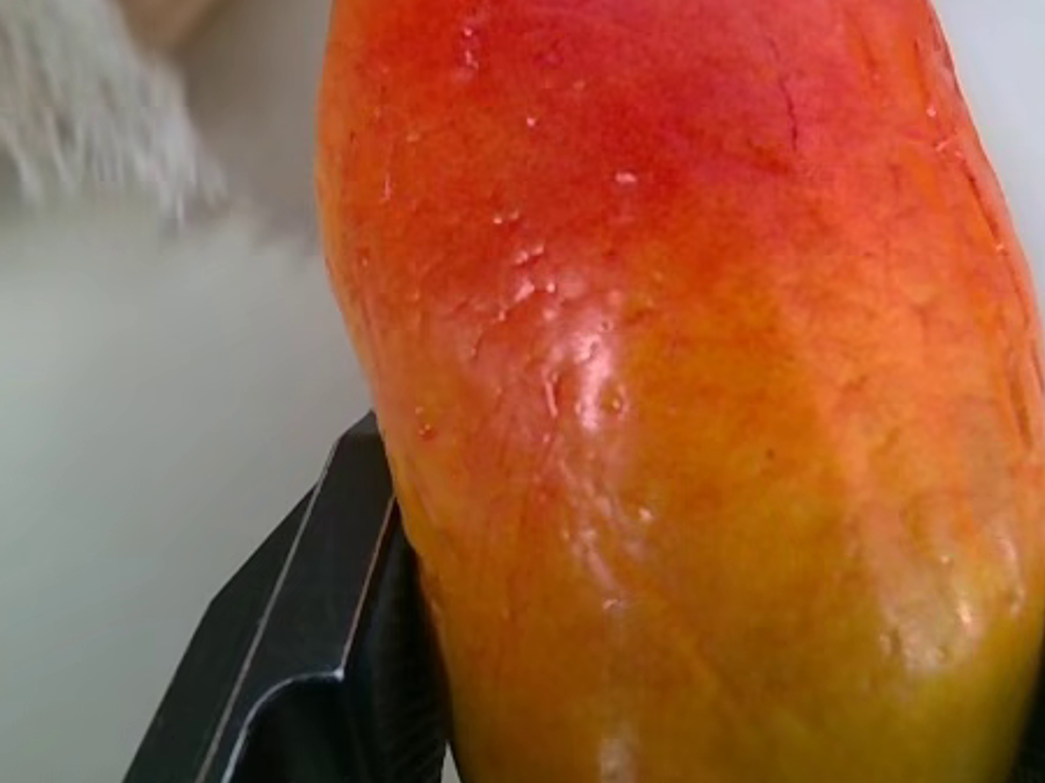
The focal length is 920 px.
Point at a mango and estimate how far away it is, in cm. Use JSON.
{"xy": [695, 342], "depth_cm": 5.5}
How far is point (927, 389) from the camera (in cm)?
5.7
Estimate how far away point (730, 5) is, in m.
0.06
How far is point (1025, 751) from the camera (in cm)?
6.5
